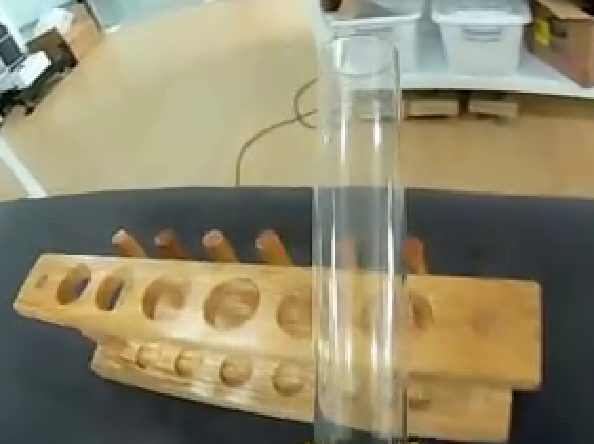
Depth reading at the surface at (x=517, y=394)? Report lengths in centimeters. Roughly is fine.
18 cm
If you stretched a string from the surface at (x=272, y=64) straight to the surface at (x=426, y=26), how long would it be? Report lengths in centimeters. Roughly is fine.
92 cm
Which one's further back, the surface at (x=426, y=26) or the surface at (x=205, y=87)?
the surface at (x=205, y=87)
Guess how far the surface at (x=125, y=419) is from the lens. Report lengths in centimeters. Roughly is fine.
23 cm
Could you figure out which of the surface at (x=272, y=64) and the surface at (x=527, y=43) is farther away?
the surface at (x=272, y=64)
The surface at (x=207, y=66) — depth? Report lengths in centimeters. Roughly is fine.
235 cm
